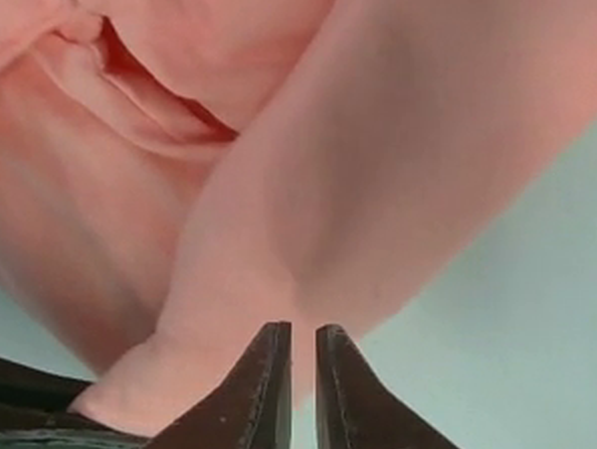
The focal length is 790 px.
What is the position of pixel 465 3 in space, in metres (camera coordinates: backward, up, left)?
(-0.163, 0.045, -0.034)

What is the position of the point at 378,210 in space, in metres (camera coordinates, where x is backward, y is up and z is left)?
(-0.180, 0.003, -0.018)

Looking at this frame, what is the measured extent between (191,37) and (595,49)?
0.321 feet

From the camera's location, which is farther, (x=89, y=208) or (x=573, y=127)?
(x=89, y=208)

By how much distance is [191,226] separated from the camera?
7.46 inches

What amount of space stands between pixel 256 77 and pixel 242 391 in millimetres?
111

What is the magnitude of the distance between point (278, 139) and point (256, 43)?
3.5cm

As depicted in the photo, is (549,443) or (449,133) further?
(549,443)

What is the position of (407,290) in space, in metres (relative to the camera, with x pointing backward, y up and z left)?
(-0.188, -0.016, -0.026)

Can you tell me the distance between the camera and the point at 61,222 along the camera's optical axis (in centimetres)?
24.8

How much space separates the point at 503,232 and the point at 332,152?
54 millimetres

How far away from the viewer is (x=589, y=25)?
0.526 ft

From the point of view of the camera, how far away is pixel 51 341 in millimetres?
268

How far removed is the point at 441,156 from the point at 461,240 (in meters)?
0.022

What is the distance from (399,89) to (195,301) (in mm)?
68

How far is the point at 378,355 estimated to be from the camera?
0.226 m

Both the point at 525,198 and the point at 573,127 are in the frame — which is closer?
the point at 573,127

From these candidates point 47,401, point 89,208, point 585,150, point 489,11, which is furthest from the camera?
point 89,208

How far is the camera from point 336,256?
183mm

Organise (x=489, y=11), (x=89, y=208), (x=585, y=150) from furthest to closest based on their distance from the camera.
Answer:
(x=89, y=208) → (x=585, y=150) → (x=489, y=11)

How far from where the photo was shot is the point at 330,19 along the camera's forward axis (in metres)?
0.178

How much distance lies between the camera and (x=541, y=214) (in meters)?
0.195

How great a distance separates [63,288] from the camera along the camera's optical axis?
256 millimetres
